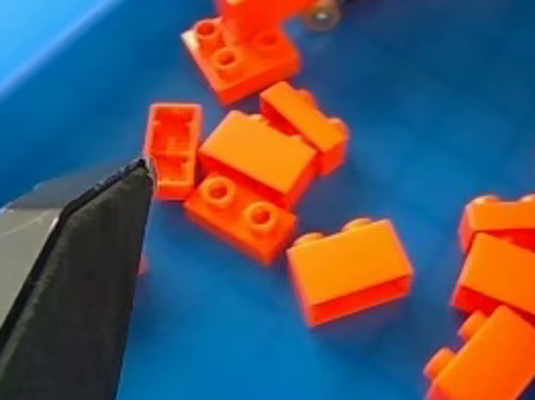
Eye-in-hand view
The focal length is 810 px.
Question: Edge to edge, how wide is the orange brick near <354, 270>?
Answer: 0.030 meters

